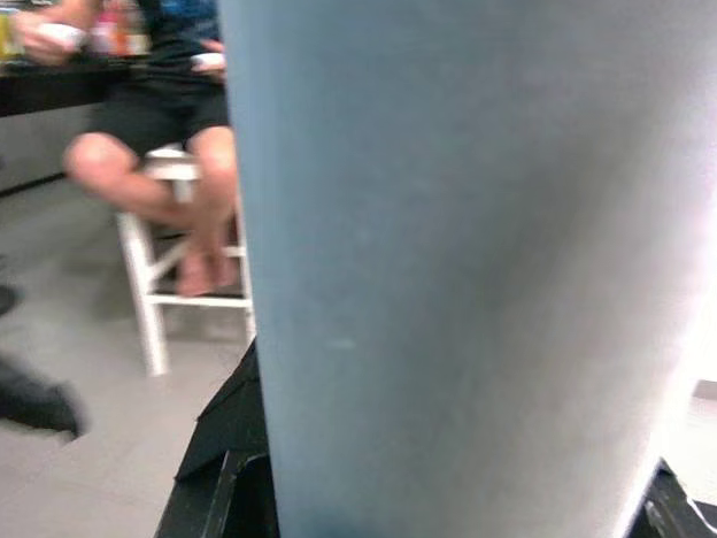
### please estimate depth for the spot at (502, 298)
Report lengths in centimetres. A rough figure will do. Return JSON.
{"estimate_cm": 5}

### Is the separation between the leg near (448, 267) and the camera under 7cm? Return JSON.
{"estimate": true}

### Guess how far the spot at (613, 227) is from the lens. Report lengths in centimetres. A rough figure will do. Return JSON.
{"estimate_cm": 4}

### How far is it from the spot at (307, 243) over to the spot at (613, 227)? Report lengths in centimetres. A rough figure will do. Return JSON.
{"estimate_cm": 3}

